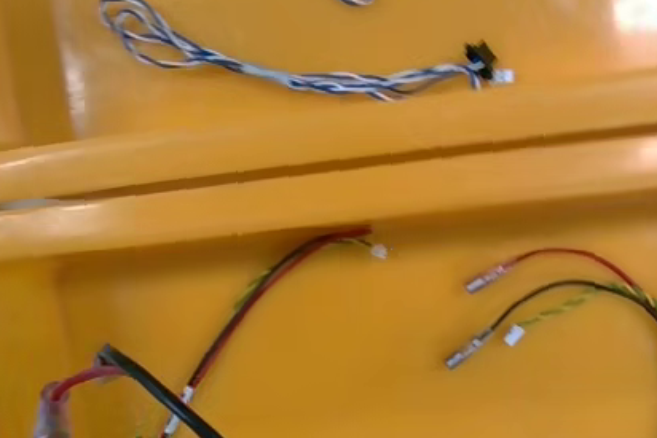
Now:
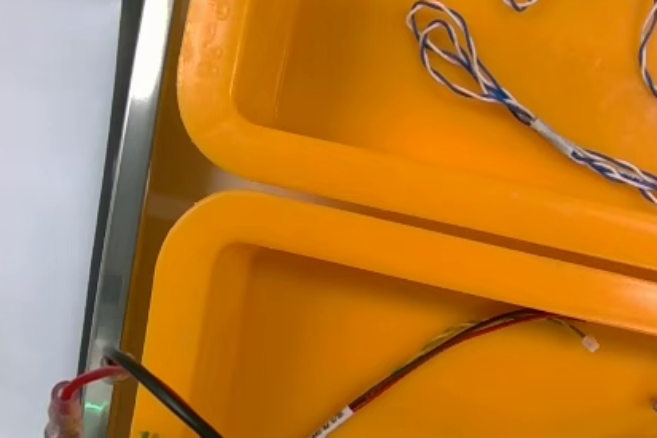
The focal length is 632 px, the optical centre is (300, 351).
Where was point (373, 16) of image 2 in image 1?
[71, 28]
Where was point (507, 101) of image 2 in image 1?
[212, 57]
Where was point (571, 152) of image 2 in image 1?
[289, 82]
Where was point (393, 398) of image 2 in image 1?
[225, 364]
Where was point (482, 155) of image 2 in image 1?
[213, 114]
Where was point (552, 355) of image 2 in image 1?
[353, 275]
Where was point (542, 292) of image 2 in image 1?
[242, 216]
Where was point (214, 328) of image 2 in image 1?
out of view
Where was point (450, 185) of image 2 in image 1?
[122, 150]
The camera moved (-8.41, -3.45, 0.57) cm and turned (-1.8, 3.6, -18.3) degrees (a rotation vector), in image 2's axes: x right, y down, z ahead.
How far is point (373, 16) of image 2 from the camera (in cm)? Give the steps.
Match in image 1: (71, 28)
Lens distortion: small
Without the rotation = (71, 28) rotated by (1.8, -3.6, 18.3) degrees = (143, -69)
Parallax in x = 143 − 373 = -230 px
Pixels from centre = 143 − 300 = -157 px
Depth = (focal length × move right − pixels from centre × move ahead) / parallax = (632 × (-8.41) − (-157) × 0.57) / (-230) = (-5315.12 − (-89.49)) / (-230) = -5225.63 / (-230) = 22.7 cm
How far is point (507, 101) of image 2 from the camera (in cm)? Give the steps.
Match in image 1: (212, 57)
Lens distortion: small
Without the rotation = (212, 57) rotated by (1.8, -3.6, 18.3) degrees = (273, 11)
Parallax in x = 273 − 507 = -234 px
Pixels from centre = 273 − 300 = -27 px
Depth = (focal length × move right − pixels from centre × move ahead) / parallax = (632 × (-8.41) − (-27) × 0.57) / (-234) = (-5315.12 − (-15.39)) / (-234) = -5299.73 / (-234) = 22.6 cm
